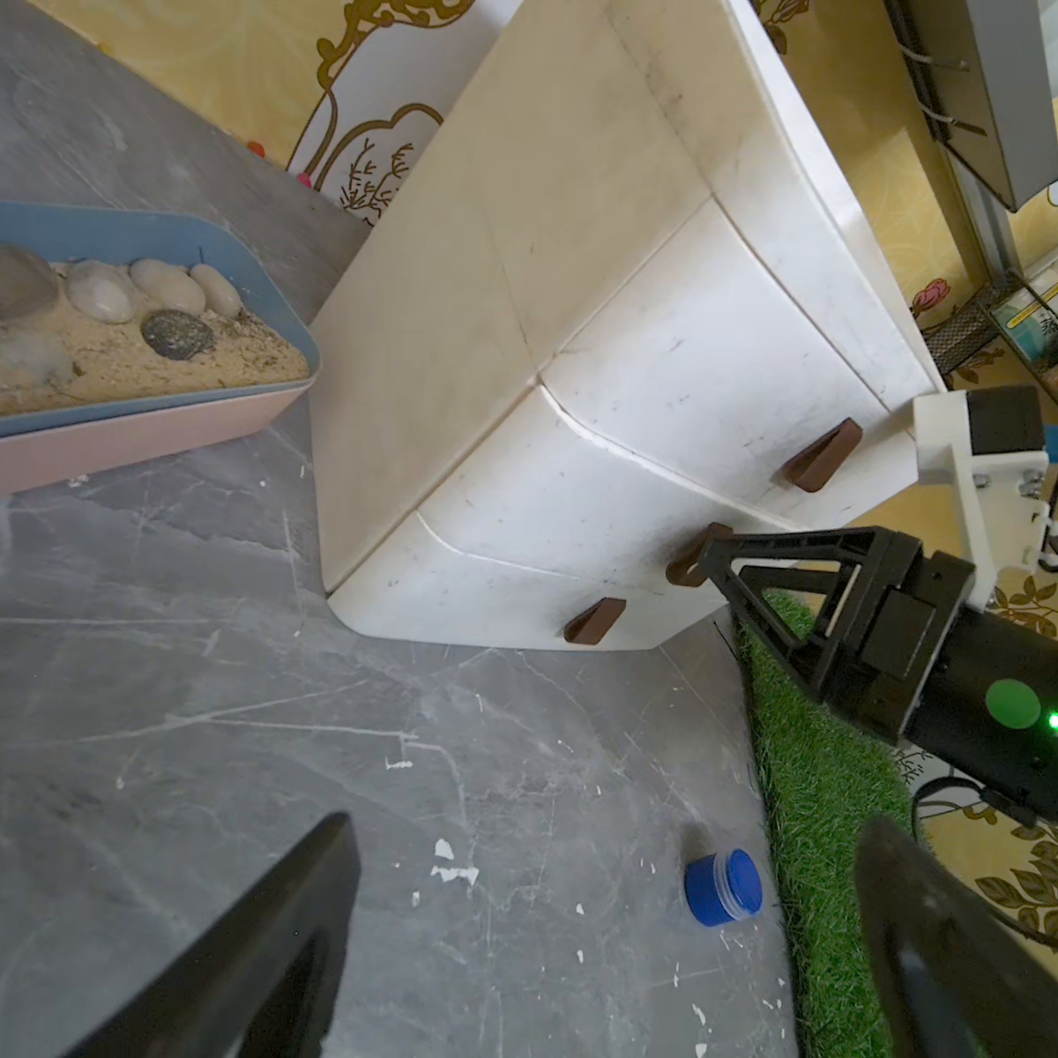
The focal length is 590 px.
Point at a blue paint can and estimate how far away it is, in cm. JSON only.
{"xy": [726, 887], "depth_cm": 33.6}
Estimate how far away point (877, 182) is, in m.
0.604
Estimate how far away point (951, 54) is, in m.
0.401
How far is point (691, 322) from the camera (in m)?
0.176
